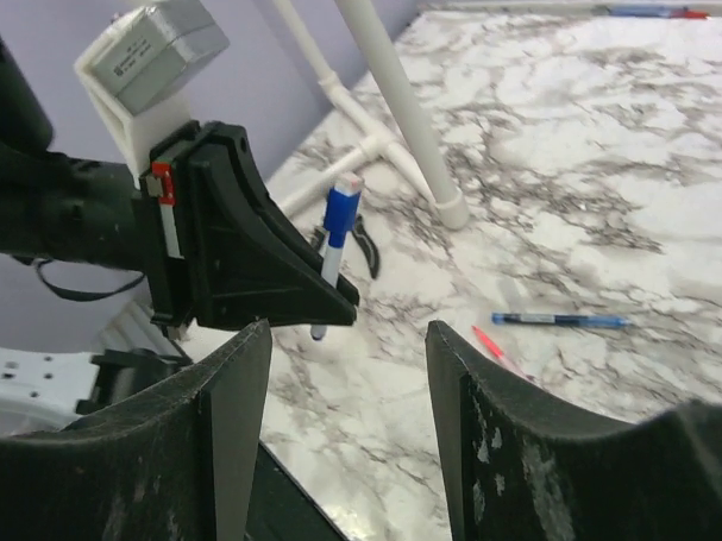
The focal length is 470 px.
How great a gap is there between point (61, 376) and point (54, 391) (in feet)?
0.05

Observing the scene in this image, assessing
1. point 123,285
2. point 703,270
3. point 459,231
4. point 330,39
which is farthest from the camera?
point 330,39

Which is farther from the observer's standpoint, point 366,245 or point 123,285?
point 123,285

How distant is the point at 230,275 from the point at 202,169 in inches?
2.46

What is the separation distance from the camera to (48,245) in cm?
23.9

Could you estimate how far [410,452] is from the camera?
42.5 cm

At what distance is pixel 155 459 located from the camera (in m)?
0.07

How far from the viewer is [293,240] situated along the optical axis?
25.6cm

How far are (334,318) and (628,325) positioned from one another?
0.28 meters

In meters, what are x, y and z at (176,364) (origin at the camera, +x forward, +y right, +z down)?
(0.554, -0.219, 0.112)

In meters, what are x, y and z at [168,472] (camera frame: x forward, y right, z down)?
(0.073, -0.030, 0.032)

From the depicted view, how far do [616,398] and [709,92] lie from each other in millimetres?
362

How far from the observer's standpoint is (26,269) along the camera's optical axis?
629 mm

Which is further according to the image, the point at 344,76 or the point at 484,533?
the point at 344,76

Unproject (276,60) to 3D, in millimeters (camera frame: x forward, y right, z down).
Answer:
(741, -134, -335)

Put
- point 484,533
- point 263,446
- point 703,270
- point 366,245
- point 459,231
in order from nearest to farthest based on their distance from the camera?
point 484,533
point 703,270
point 263,446
point 459,231
point 366,245

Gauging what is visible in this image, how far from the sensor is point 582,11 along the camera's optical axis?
0.66m

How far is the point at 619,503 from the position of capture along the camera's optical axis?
40mm

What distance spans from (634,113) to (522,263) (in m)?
0.23

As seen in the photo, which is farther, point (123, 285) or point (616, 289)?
point (123, 285)

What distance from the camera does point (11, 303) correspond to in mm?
636

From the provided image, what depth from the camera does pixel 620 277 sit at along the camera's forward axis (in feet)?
1.41

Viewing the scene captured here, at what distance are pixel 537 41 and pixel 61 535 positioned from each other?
76.5 centimetres
